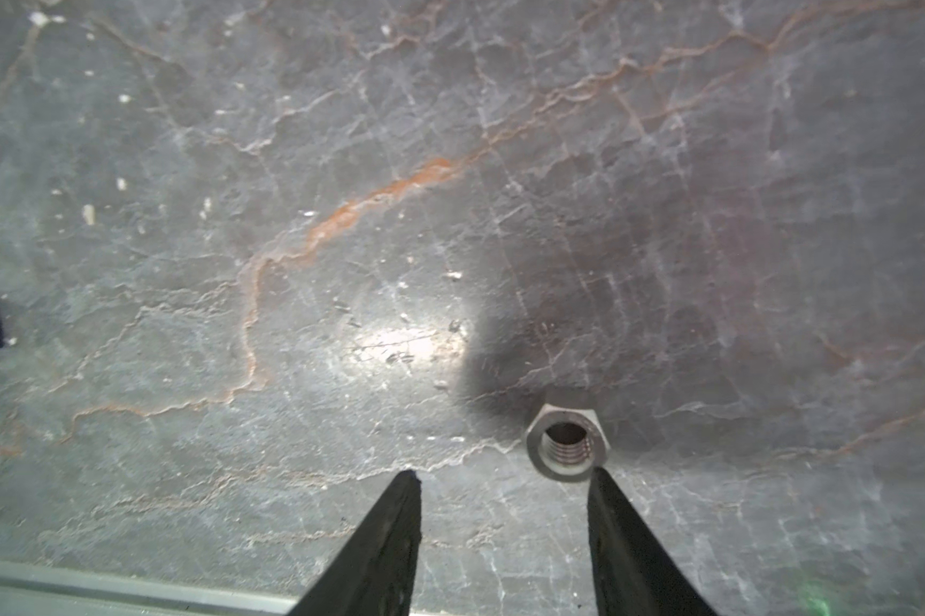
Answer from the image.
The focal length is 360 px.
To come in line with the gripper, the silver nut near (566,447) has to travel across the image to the left.
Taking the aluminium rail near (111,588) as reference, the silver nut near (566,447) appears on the right side in the photo.
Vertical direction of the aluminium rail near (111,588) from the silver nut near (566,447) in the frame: down
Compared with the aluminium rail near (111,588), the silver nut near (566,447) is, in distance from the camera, closer.
